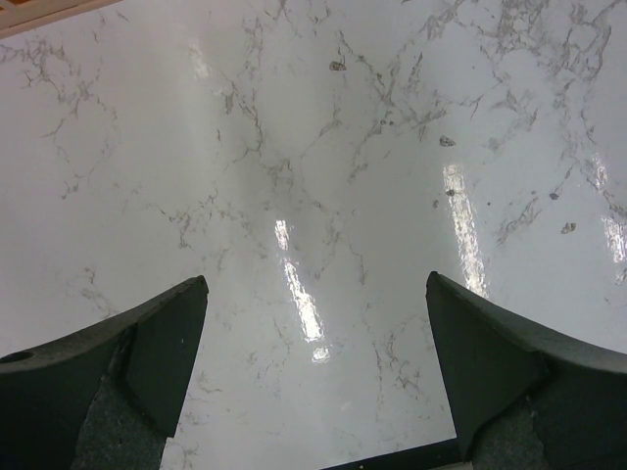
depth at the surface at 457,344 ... 4.6 inches
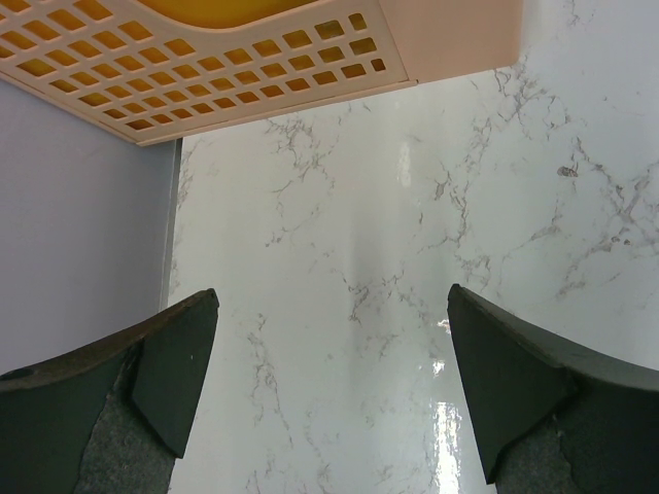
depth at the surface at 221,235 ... 12.5 inches
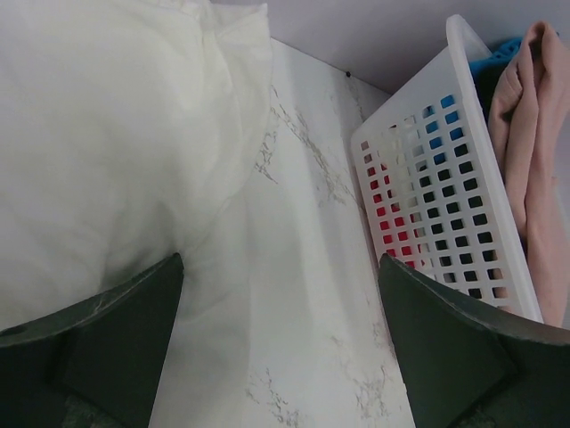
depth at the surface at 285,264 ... 8.2 inches
